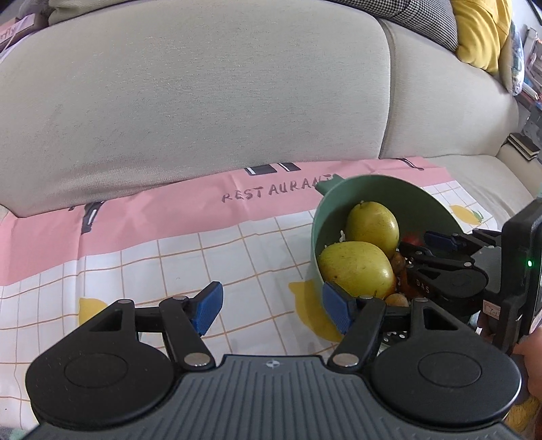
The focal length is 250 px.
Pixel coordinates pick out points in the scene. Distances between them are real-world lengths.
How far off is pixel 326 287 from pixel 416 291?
0.14 m

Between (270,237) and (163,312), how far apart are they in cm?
21.4

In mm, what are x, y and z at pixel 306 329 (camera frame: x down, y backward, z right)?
(102, -234, 33)

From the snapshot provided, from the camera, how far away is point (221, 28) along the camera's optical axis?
0.27m

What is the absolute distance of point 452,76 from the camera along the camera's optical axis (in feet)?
1.44

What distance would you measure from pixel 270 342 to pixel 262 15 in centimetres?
42.7

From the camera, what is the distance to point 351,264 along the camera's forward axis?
0.20 m

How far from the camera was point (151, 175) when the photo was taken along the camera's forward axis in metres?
0.34

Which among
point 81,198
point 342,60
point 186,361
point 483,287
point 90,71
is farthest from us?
point 342,60

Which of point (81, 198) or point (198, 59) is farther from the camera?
point (81, 198)

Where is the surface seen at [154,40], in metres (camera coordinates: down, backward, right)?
(-0.250, -0.245, -0.158)

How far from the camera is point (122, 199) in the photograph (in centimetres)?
32.0

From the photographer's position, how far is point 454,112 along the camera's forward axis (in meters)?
0.49

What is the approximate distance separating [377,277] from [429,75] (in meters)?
0.52

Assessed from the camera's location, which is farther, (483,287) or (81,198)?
(81,198)

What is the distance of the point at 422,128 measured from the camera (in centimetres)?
48.4

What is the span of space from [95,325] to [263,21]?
403mm

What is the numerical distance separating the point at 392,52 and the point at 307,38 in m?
0.20

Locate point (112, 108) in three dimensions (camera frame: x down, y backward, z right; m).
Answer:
(-0.160, -0.268, -0.217)

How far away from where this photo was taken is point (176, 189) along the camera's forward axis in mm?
342

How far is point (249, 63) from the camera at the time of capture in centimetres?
30.8

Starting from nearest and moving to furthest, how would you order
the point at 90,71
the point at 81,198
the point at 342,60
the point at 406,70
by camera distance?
the point at 90,71, the point at 81,198, the point at 342,60, the point at 406,70

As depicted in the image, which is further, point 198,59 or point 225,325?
point 198,59
